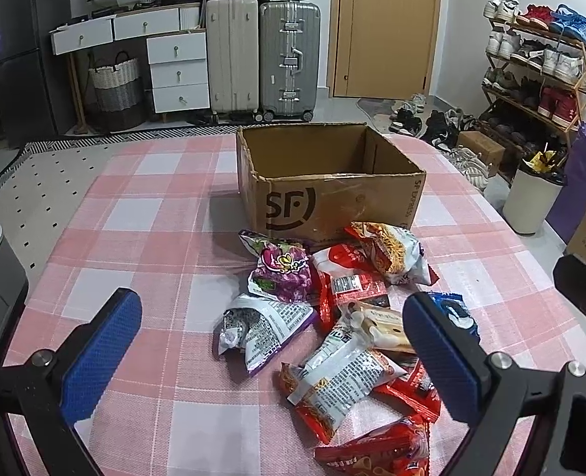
Prompt: Of the pink checked tablecloth at (158,207) and the orange noodle bag at (393,253), which one is farther from the camera?
Response: pink checked tablecloth

Prompt: Of the grey-white printed pouch at (262,331) and the purple bag at (283,271), which one is farther from the camera?
Response: purple bag

Prompt: Of pixel (440,40) and the open cardboard box at (331,188), which one is farther from the camera?
Response: pixel (440,40)

Prompt: Of pixel (505,232) and pixel (89,126), which one is farther from the camera?
Response: pixel (89,126)

